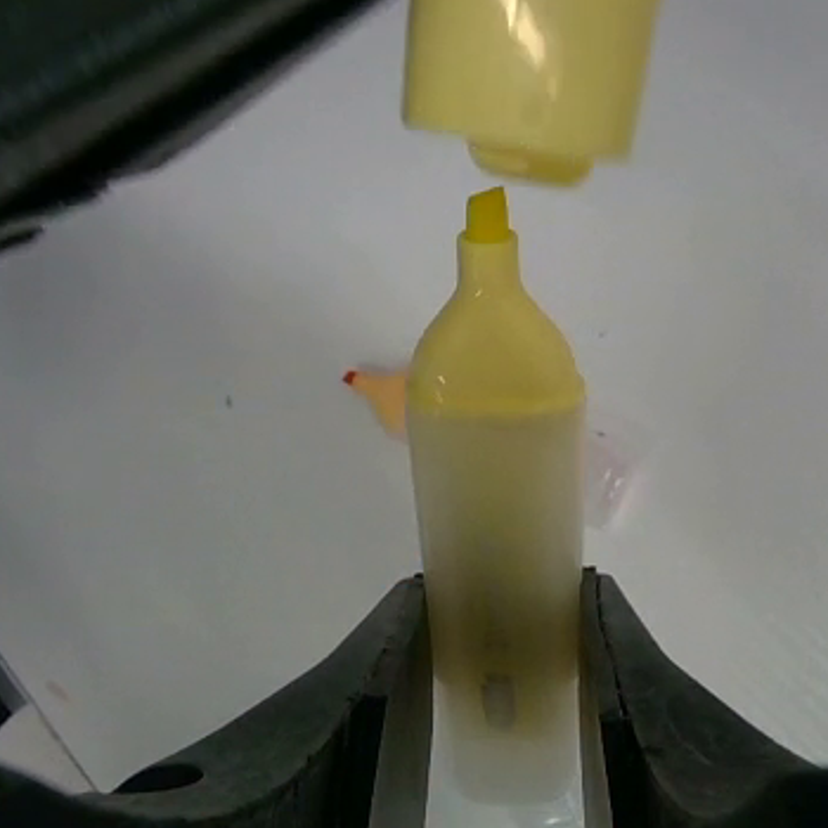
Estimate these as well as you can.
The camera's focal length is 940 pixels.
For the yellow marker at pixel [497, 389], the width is 22 mm.
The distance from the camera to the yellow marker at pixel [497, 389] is 115 mm.
